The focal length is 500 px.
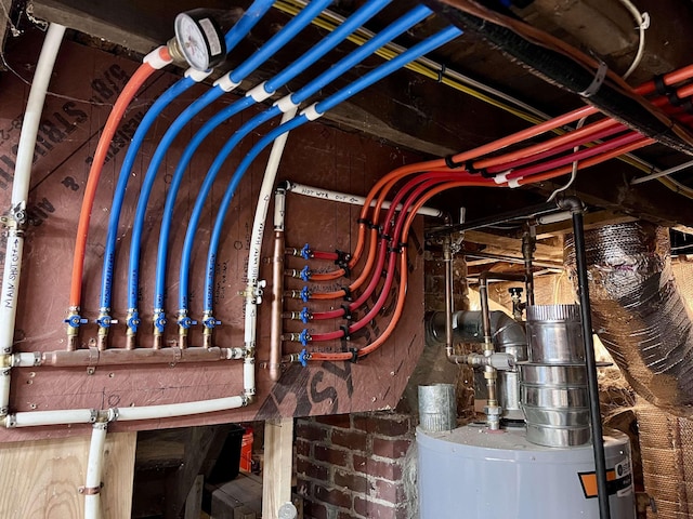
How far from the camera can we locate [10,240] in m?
0.90

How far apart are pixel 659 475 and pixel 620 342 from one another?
1.49 meters

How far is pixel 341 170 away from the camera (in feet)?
4.67

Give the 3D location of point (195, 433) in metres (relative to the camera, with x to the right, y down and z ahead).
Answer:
(-0.73, 0.84, 2.44)

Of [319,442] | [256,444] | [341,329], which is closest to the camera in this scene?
[341,329]

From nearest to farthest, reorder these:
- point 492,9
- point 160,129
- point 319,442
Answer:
point 492,9 → point 160,129 → point 319,442

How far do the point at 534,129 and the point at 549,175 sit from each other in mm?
304

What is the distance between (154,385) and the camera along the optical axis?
104cm

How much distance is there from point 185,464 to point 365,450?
42.8 inches

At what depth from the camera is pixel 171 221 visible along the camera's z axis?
108 cm

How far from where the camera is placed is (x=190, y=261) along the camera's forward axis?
1099 millimetres

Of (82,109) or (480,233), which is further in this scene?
(480,233)

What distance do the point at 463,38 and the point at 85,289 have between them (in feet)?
3.04

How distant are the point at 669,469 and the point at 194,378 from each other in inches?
122

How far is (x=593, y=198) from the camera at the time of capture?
1600 mm

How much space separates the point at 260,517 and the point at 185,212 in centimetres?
165

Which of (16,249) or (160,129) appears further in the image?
(160,129)

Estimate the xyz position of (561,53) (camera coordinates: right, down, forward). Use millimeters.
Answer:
(306, -294, 718)

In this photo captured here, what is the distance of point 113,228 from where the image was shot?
3.24ft

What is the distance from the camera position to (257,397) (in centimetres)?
118

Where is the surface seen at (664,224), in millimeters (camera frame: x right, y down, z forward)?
(1270, -141, 2014)

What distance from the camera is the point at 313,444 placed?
1.95 meters

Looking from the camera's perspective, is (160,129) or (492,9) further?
(160,129)
